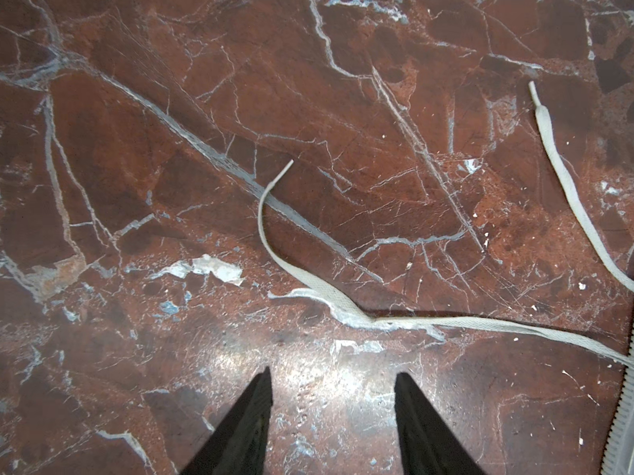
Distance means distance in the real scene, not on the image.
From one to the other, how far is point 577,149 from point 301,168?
20.4cm

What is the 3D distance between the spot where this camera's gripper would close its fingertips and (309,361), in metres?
0.092

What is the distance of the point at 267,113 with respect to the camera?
0.172 metres

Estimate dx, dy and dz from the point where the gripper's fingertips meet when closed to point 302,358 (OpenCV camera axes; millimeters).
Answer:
(-14, 25, 87)

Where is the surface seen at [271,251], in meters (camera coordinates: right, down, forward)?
(-0.028, 0.008, 0.171)

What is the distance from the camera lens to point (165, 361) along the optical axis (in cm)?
17.6

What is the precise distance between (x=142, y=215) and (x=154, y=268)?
0.031 m

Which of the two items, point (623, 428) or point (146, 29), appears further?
point (623, 428)

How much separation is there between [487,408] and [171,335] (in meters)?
0.227

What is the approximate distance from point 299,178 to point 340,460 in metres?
0.183

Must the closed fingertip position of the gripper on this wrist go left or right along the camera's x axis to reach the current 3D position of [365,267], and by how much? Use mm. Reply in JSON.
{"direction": "right", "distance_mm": 28}

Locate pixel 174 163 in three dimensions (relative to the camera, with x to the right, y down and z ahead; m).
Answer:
(-0.087, -0.043, 0.171)

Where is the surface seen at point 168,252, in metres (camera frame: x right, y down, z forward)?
(-0.092, 0.009, 0.173)

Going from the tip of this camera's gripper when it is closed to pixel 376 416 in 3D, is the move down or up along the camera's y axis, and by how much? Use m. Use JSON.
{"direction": "down", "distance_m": 0.067}

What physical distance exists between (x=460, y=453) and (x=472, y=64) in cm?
21.2

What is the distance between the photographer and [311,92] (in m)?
0.173

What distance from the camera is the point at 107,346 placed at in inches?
6.82

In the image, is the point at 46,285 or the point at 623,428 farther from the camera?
the point at 623,428

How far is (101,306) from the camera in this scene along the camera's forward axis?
172 millimetres

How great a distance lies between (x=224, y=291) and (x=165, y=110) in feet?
0.362

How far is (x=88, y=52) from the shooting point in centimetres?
16.5

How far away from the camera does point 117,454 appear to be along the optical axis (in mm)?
177

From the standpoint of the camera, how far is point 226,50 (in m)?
0.169

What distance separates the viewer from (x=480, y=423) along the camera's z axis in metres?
0.191
